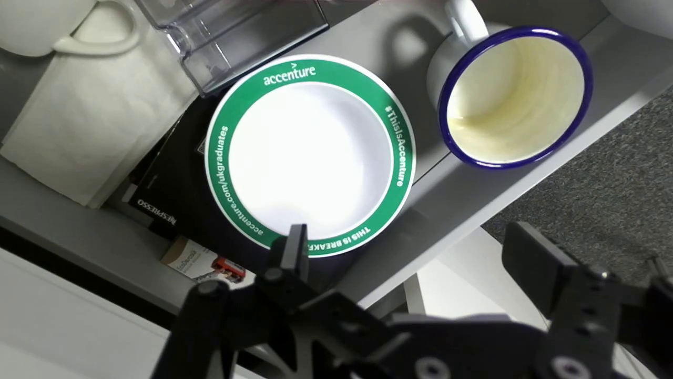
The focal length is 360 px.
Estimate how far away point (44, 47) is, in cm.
26.2
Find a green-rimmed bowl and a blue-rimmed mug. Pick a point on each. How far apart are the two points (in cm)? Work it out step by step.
Green-rimmed bowl: at (309, 158), depth: about 29.6 cm
Blue-rimmed mug: at (517, 100), depth: about 28.8 cm
Gap across the image: about 17.2 cm
Depth gap = 29.6 - 28.8 = 0.8 cm
Distance = sqrt(gap across the image^2 + depth gap^2) = sqrt(17.2^2 + 0.8^2) = 17.2 cm
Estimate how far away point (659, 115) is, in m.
1.019
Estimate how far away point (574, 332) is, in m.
0.080
